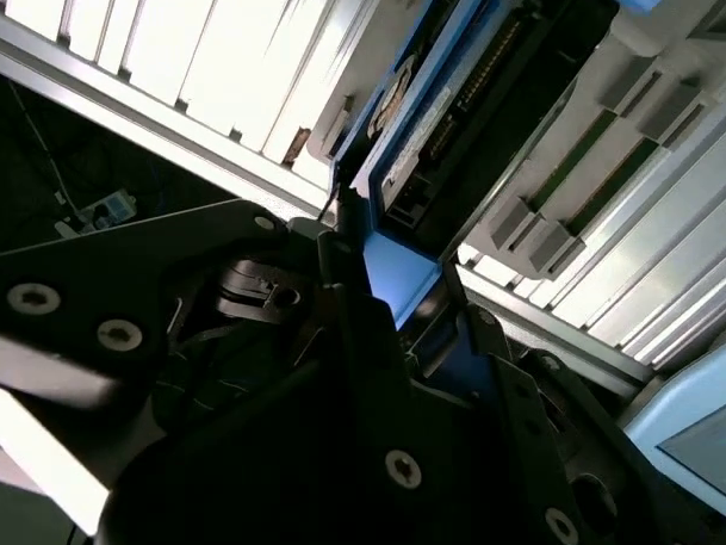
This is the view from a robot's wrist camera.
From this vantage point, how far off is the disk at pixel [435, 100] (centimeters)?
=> Its depth is about 13.1 centimeters.
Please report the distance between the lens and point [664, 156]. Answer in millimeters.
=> Its depth is about 316 millimeters.
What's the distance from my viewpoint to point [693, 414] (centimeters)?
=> 39.7 centimeters or so.
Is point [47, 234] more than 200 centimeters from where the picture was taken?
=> No.
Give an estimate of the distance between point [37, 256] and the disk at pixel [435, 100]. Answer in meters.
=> approx 0.103 meters
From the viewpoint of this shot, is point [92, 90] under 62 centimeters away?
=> Yes.
